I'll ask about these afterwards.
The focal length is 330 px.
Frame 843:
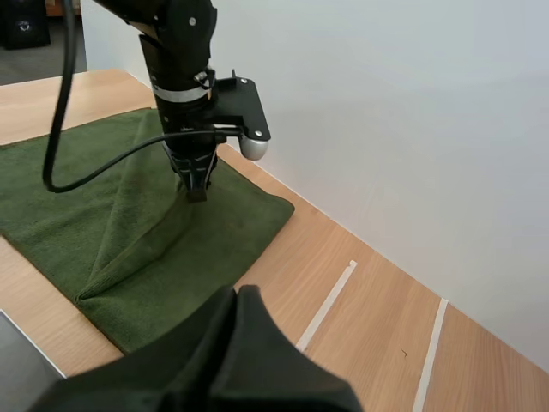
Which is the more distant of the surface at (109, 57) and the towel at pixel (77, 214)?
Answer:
The surface at (109, 57)
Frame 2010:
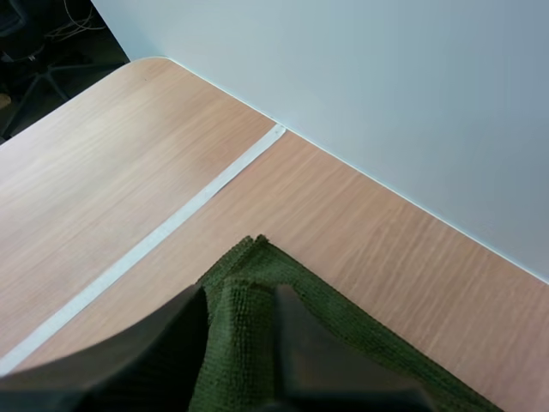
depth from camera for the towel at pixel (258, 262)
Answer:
Approx. 20.1 cm
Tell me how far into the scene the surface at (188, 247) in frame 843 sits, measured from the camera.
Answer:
Approx. 47.5 cm
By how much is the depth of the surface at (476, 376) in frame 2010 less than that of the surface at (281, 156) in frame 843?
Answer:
47.1 cm
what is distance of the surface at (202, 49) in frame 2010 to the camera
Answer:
Approx. 27.2 cm
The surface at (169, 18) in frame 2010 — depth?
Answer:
Approx. 27.8 cm
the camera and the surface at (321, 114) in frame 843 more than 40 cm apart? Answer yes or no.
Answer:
Yes
